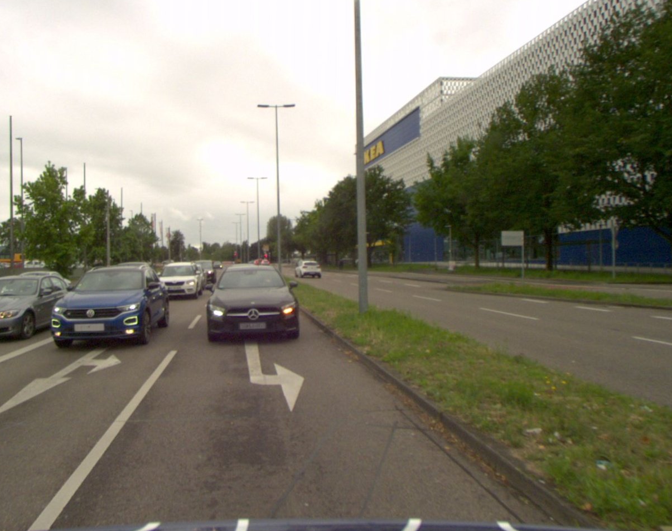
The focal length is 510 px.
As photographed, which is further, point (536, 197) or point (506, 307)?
point (536, 197)

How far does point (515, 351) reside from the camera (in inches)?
365

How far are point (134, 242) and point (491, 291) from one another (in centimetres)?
5704

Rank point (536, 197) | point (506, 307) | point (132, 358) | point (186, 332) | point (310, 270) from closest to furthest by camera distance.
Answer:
point (132, 358) < point (186, 332) < point (506, 307) < point (310, 270) < point (536, 197)

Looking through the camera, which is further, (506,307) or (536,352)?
(506,307)

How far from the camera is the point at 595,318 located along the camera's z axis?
591 inches

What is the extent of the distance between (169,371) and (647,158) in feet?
121

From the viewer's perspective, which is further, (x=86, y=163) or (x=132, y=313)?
(x=86, y=163)

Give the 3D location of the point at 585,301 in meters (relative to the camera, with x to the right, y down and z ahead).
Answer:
(8.38, 1.27, 19.71)

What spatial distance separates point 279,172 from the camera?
35076 mm

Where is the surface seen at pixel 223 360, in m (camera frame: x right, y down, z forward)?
(-1.98, 1.62, 8.41)

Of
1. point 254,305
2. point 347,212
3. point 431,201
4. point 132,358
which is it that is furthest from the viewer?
point 347,212

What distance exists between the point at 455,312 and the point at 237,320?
8.62m

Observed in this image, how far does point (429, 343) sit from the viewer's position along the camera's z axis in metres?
8.87

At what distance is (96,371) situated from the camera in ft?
24.5

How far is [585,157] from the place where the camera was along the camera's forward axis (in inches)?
1360

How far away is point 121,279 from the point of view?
33.3ft

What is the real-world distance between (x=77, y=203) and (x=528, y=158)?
3651cm

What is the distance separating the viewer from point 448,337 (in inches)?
381

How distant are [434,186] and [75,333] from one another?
2074 inches

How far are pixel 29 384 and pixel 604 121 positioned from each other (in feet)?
116

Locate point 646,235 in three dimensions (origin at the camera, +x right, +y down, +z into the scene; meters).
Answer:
(27.90, -2.83, 53.67)

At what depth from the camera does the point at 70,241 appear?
40.7m
